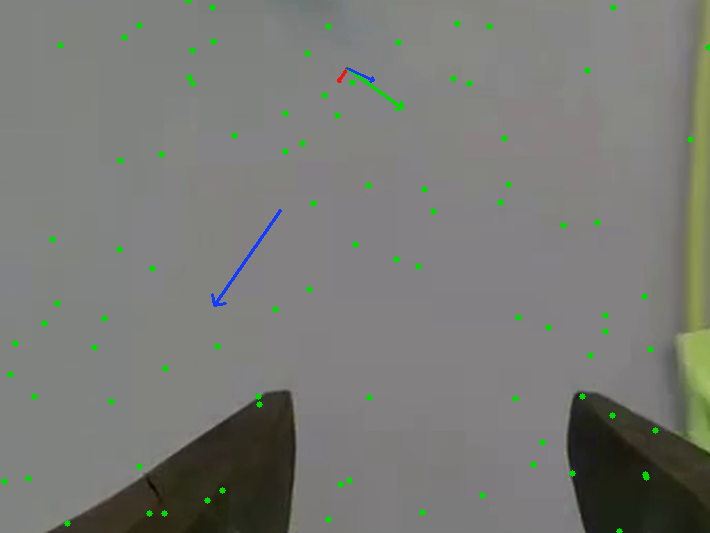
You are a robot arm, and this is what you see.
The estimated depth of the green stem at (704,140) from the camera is 21.5 cm.
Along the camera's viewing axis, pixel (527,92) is 22.9 cm out.
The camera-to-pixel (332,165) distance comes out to 23.1 cm.
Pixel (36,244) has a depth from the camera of 23.8 cm.
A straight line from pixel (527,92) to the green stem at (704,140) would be 5.9 cm long.
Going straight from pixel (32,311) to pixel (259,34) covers 12.6 cm.
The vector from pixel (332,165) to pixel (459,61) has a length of 5.7 cm.
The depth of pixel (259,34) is 25.2 cm.
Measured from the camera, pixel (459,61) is 23.6 cm away.
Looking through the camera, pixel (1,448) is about 21.7 cm away.
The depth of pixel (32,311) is 23.0 cm.
